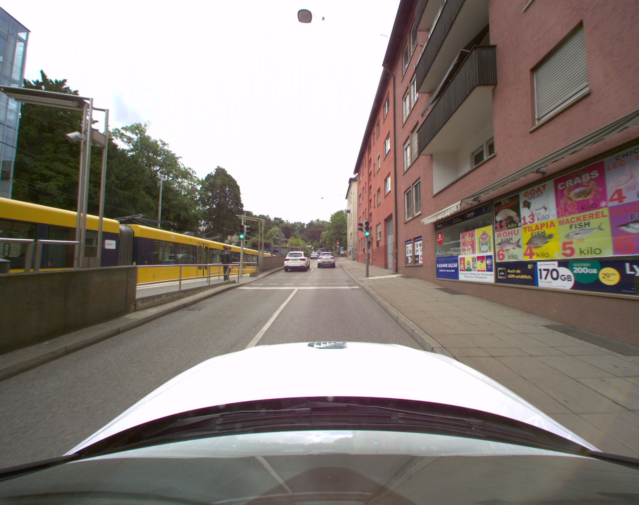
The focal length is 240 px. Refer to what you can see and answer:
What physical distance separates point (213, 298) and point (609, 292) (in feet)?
29.9

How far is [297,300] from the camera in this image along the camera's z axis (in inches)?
295

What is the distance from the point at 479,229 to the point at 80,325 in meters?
9.43

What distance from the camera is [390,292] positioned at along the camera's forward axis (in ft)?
25.8

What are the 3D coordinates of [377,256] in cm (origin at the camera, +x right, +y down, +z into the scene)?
(453, 41, 2010)

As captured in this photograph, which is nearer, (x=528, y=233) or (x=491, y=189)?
(x=528, y=233)

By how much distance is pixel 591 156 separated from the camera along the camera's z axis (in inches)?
154

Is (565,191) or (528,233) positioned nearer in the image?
(565,191)

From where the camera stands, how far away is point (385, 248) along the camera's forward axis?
17923mm

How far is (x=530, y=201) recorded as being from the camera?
16.7 feet

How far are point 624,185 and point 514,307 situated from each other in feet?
9.80

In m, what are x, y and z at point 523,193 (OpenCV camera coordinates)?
(4.41, -1.24, 5.28)

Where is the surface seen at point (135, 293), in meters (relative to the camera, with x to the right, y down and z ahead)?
(-4.41, 0.98, 5.61)

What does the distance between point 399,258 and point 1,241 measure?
46.2 feet

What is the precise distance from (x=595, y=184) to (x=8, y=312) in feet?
29.8

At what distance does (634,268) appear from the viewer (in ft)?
11.1

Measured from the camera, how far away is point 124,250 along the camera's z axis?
9358 millimetres

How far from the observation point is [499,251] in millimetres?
6037

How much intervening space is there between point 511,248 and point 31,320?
361 inches

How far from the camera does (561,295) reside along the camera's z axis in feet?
14.5

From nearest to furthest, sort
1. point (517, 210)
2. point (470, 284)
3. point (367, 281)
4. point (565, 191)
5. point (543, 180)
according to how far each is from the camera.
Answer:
point (565, 191) < point (543, 180) < point (517, 210) < point (470, 284) < point (367, 281)

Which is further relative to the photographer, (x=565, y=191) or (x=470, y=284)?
(x=470, y=284)

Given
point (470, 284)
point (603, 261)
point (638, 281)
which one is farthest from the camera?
point (470, 284)
